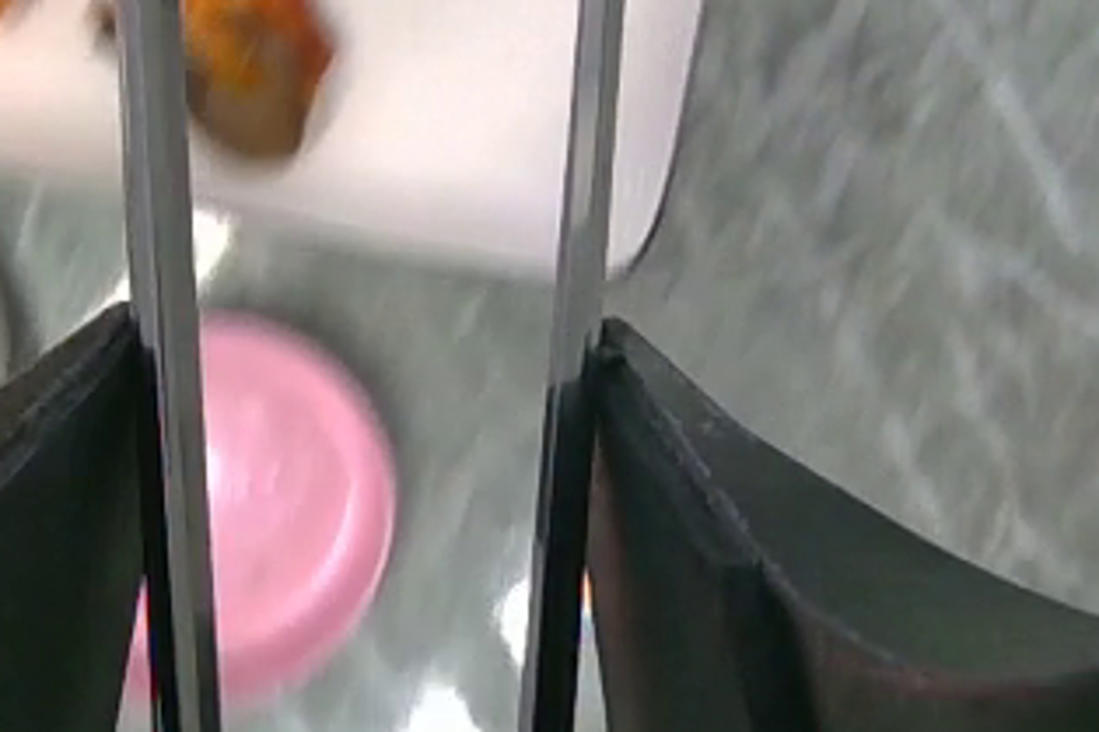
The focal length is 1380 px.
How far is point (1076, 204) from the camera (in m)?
0.427
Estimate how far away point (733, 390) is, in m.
0.421
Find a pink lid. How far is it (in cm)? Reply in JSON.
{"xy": [302, 492], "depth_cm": 40.9}
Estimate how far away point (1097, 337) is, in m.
0.426
